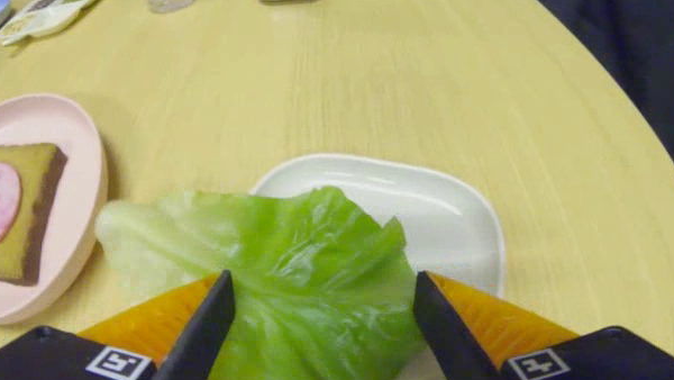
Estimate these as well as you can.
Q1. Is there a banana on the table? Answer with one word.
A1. No

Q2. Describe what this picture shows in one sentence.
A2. A gripper with orange and black fingers is at a green lettuce leaf over a white dish on a light wooden table, with a bread-like slice topped with something pink on a pink plate to the left.

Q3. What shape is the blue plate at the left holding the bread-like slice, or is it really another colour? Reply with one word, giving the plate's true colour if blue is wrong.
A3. Pink

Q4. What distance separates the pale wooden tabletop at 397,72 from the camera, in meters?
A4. Approx. 0.281 m

